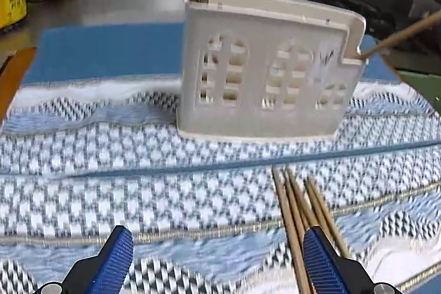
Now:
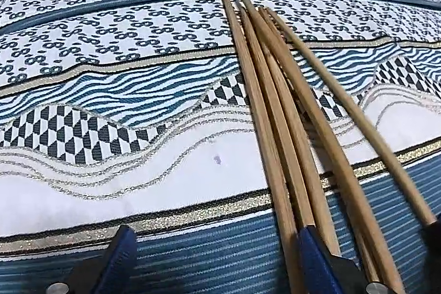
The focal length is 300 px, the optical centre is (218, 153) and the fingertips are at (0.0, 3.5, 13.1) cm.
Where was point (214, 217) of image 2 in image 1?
out of view
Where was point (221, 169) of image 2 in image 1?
out of view
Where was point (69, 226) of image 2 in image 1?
out of view
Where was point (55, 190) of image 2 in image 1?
out of view
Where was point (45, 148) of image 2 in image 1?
out of view
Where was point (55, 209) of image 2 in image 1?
out of view
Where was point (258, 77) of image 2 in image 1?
[299, 245]
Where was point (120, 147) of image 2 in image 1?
out of view
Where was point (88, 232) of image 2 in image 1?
out of view
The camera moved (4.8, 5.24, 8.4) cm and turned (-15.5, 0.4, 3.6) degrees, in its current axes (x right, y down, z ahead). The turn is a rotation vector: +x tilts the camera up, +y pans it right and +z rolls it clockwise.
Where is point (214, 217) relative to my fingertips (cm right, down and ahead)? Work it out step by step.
Same point in image 1: out of view, so can't triangulate
Depth by eye ≈ 13.3 cm
Right of the camera = (x − centre x) × depth ÷ focal length = (214 − 218) × 13.3 ÷ 300 = -0.2 cm
Down from the camera = (y − centre y) × depth ÷ focal length = (217 − 153) × 13.3 ÷ 300 = 2.8 cm
From the fingertips = (right, down, depth) − fingertips = (-0.2, 2.8, 13.3) − (0.0, 3.5, 13.1) = (-0.2, -0.7, 0.2) cm
Between the fingers? yes
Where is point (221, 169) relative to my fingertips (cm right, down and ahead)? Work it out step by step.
Same point in image 1: out of view, so can't triangulate
Depth by eye ≈ 14.4 cm
Right of the camera = (x − centre x) × depth ÷ focal length = (221 − 218) × 14.4 ÷ 300 = 0.1 cm
Down from the camera = (y − centre y) × depth ÷ focal length = (169 − 153) × 14.4 ÷ 300 = 0.8 cm
From the fingertips = (right, down, depth) − fingertips = (0.1, 0.8, 14.4) − (0.0, 3.5, 13.1) = (0.1, -2.7, 1.3) cm
Between the fingers? no
